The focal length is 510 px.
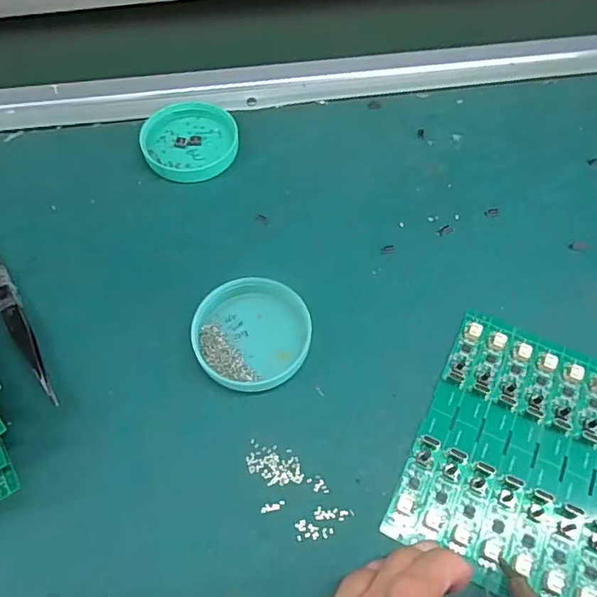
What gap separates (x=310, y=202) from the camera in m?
0.347

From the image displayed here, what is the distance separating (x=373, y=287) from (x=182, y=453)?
0.472ft

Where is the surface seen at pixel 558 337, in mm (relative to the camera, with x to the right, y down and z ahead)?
(150, 23, 296)

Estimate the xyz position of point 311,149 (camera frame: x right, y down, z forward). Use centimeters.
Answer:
(0.9, -10.6, 36.8)

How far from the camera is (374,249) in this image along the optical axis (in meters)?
0.326

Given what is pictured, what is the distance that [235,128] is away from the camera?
36.7 centimetres

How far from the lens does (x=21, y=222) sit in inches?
13.41

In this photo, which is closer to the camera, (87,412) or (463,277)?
(87,412)

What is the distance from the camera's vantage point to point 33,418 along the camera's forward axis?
0.886 ft

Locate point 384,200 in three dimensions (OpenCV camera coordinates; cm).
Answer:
(5.8, -6.6, 34.7)

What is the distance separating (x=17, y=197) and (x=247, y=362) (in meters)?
0.208

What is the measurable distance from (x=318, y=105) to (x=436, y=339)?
0.207 meters

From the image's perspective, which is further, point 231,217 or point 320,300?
point 231,217

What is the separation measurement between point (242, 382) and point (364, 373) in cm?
6.7

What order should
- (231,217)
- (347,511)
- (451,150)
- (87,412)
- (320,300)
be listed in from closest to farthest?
1. (347,511)
2. (87,412)
3. (320,300)
4. (231,217)
5. (451,150)

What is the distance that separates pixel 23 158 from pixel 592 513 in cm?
41.6

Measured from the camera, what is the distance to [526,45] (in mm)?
427

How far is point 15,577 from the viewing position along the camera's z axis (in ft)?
0.770

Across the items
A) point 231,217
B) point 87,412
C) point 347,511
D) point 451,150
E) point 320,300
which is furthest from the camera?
point 451,150

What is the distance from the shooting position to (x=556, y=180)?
35.6cm

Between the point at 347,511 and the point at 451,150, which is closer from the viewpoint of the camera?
the point at 347,511

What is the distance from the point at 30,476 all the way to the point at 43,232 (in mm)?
157

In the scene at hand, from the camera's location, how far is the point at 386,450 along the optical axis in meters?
0.263
